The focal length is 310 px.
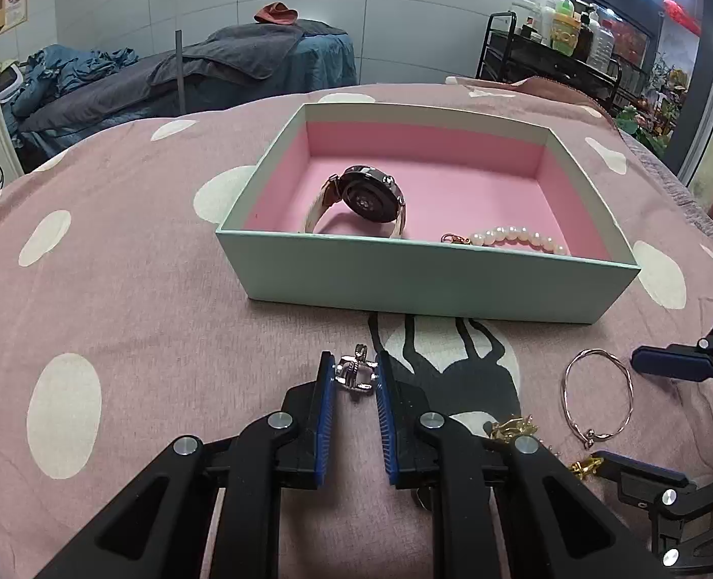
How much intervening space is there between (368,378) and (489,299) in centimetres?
6.5

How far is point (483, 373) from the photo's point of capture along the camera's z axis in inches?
5.18

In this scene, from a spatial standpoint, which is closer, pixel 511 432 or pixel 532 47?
pixel 511 432

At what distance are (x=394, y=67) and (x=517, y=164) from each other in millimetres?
1182

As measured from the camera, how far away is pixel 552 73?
547 mm

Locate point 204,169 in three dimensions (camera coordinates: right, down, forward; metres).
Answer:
(-0.127, -0.100, 0.225)

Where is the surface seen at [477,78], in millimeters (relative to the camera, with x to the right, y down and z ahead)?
(493, -849, 979)

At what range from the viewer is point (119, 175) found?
8.77 inches

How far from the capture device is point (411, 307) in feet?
0.482

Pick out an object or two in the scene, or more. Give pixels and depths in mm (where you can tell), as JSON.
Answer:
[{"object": "cloth", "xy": [125, 308], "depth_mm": 140}, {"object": "pearls", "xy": [521, 239], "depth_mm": 176}, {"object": "silver ring", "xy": [355, 374]}, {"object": "box", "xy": [425, 282], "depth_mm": 131}]

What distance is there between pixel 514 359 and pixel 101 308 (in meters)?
0.226

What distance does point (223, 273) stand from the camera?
16.2 centimetres

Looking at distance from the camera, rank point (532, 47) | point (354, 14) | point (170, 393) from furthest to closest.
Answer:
1. point (354, 14)
2. point (532, 47)
3. point (170, 393)

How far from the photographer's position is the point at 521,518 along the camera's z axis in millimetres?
49

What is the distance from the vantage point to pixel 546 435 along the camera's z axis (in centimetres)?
10.9

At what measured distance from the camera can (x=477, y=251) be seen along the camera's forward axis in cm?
11.2

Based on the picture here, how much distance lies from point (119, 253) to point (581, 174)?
30.9 cm

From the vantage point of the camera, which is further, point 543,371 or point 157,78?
point 157,78
